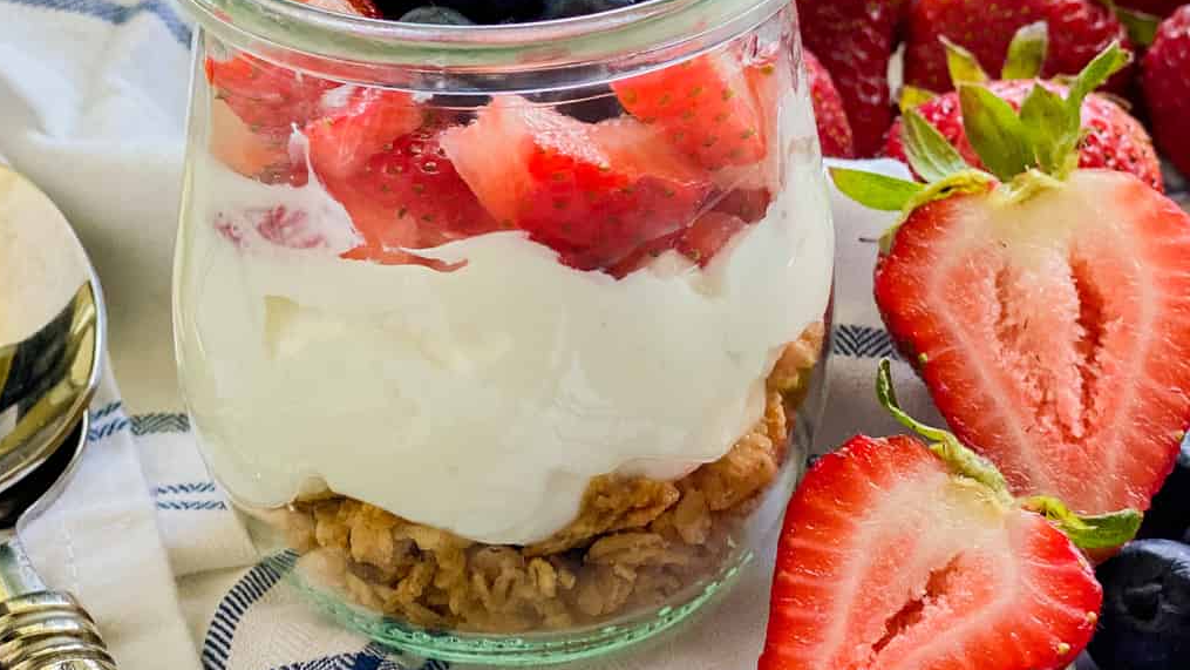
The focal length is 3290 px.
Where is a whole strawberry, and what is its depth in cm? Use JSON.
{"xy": [1014, 88], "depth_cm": 40.8}
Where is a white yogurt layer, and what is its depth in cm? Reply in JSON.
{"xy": [474, 353], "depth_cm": 33.6}
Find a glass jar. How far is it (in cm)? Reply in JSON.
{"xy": [501, 229], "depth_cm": 33.2}
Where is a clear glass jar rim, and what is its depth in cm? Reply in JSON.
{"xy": [510, 41], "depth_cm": 32.7}
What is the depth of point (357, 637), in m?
0.364
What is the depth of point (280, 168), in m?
0.343
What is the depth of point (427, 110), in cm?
33.5
